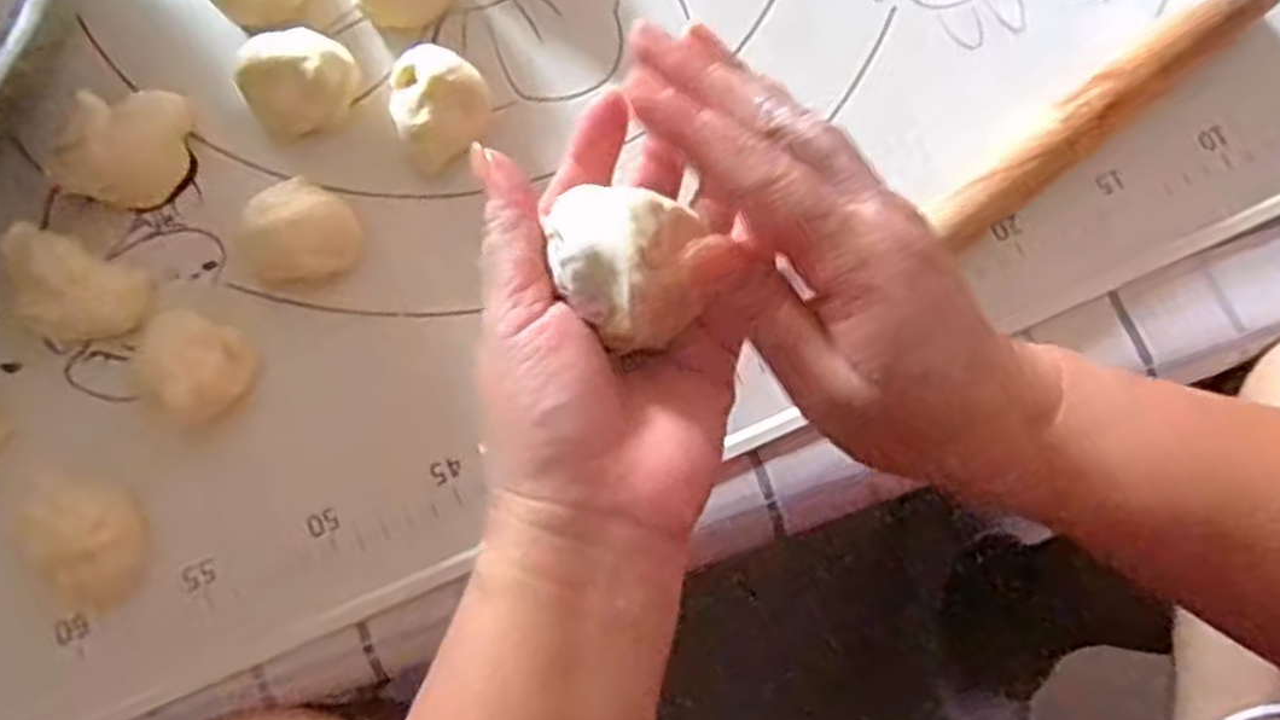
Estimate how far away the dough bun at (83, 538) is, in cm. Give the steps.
Edge pixels: (17, 541), (152, 541)
Physical size ≈ 4.9 cm
Apparent size = 152 − 17 = 135 px
Focal length ≈ 910 px
Depth = focal length × physical size / apparent size = 910 × 4.9 / 135 = 33.0 cm
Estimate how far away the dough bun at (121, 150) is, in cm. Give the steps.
Edge pixels: (48, 157), (193, 157)
Physical size ≈ 5.8 cm
Apparent size = 193 − 48 = 145 px
Depth = focal length × physical size / apparent size = 910 × 5.8 / 145 = 36.4 cm
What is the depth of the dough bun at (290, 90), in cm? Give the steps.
Edge pixels: (235, 83), (362, 83)
Physical size ≈ 5.1 cm
Apparent size = 362 − 235 = 127 px
Depth = focal length × physical size / apparent size = 910 × 5.1 / 127 = 36.5 cm
